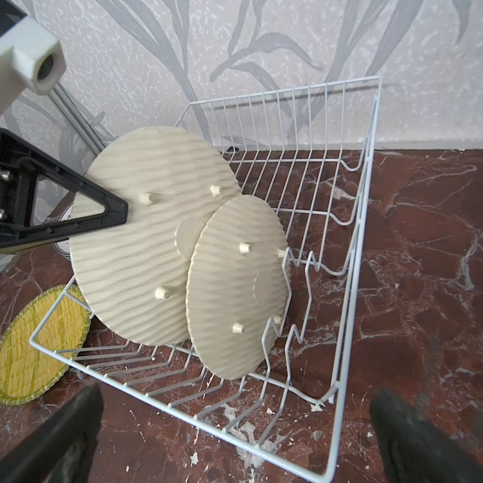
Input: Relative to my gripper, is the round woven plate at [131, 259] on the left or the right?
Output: Left.
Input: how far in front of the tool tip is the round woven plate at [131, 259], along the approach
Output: About 11.4 cm.
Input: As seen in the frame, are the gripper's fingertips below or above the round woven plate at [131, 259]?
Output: Below.
